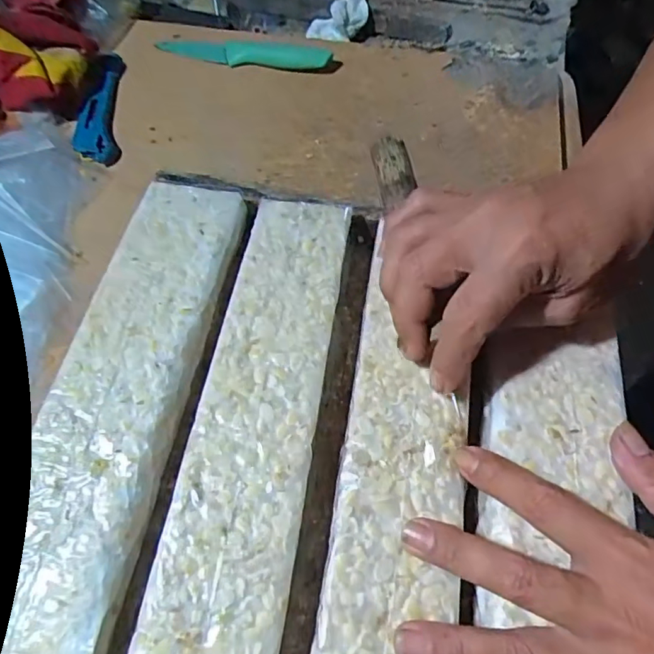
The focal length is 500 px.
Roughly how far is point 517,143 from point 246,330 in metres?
0.305

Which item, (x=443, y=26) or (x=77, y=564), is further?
(x=443, y=26)

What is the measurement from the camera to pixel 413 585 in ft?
0.748

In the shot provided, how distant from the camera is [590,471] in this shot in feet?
0.822

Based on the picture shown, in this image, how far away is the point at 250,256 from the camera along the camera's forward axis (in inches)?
12.27

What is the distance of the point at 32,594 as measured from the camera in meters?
0.222

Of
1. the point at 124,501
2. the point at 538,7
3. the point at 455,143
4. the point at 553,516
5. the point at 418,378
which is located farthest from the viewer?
the point at 538,7

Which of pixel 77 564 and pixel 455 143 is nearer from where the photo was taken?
pixel 77 564

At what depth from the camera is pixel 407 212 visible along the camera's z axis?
0.894ft

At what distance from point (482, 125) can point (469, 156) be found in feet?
0.115

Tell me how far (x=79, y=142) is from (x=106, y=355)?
0.248 meters

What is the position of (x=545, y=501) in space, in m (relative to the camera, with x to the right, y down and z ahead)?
(0.095, 0.076, 0.220)

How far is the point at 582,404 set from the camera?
0.267m

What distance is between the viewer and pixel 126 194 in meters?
0.419

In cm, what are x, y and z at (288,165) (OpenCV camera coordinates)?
(-3.3, -13.8, 42.9)

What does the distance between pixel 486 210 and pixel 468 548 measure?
0.156 metres

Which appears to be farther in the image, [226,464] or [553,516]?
[226,464]

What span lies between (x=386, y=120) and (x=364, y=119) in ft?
0.065

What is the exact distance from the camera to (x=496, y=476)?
0.239m

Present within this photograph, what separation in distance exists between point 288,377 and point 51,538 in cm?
13.5

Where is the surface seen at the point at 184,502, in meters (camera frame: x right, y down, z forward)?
(-0.068, 0.084, 0.241)

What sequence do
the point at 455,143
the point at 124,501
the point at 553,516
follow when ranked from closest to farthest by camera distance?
the point at 553,516, the point at 124,501, the point at 455,143

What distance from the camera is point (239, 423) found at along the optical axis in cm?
26.1
